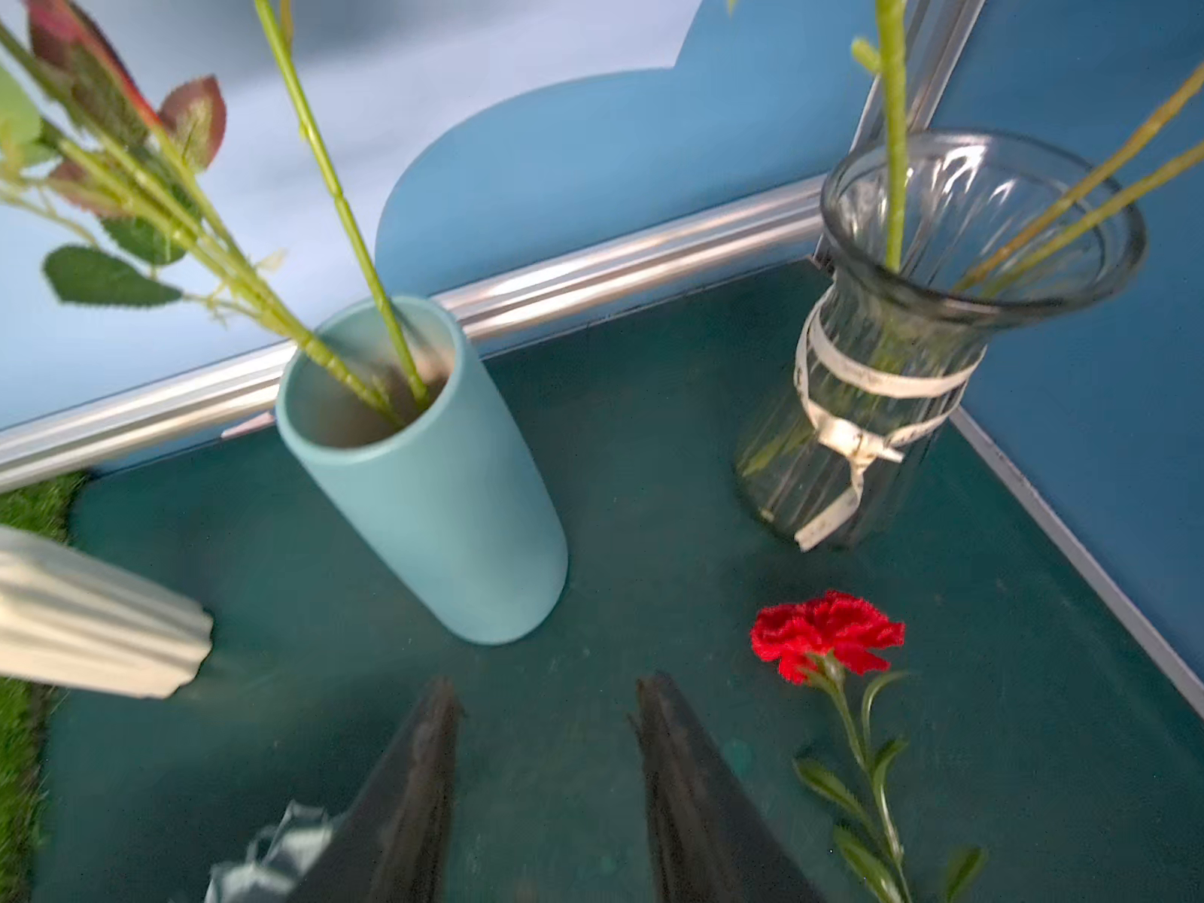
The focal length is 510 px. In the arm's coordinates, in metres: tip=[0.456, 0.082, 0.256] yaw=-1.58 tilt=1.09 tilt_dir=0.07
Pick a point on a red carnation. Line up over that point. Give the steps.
Red carnation: pixel (836, 625)
Where the gripper would land: (604, 782)
Offset right in the image ≈ 0.128 m
Offset up in the image ≈ 0.063 m
Image right, in the arm's axes = (cos(yaw), sin(yaw)) = (cos(-1.58), sin(-1.58)) = (-0.009, -1.000)
Image up, in the arm's axes = (-sin(yaw), cos(yaw)) = (1.000, -0.009)
Move = offset right × image right + offset up × image up = 0.128 × (-0.009, -1.000) + 0.063 × (1.000, -0.009) = (0.062, -0.129) m
New position = tip + move = (0.456, 0.082) + (0.062, -0.129) = (0.518, -0.047) m
Distance to move = √(0.062² + (-0.129)²) = 0.143 m
Lined up before the move (within 0.02 m)? 0.143 ≥ 0.02, so no
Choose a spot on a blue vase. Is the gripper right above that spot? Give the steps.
Blue vase: pixel (440, 494)
Where the gripper would land: (604, 782)
Offset right in the image ≈ -0.049 m
Offset up in the image ≈ 0.081 m
Image right, in the arm's axes = (cos(yaw), sin(yaw)) = (cos(-1.58), sin(-1.58)) = (-0.009, -1.000)
Image up, in the arm's axes = (-sin(yaw), cos(yaw)) = (1.000, -0.009)
Move = offset right × image right + offset up × image up = -0.049 × (-0.009, -1.000) + 0.081 × (1.000, -0.009) = (0.081, 0.048) m
New position = tip + move = (0.456, 0.082) + (0.081, 0.048) = (0.537, 0.130) m
Distance to move = √(0.081² + 0.048²) = 0.094 m
Lined up (within 0.02 m)? 0.094 ≥ 0.02, so no
